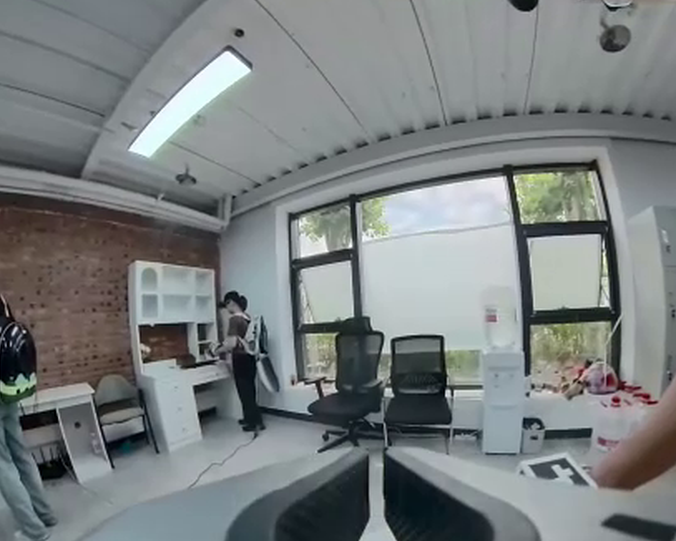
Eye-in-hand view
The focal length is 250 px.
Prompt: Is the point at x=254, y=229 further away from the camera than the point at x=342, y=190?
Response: Yes

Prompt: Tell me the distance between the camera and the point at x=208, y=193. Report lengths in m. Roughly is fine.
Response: The z-distance from the camera to the point at x=208, y=193 is 3.3 meters.

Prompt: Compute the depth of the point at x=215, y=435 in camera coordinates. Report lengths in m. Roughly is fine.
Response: The point at x=215, y=435 lies at roughly 2.3 meters from the camera.

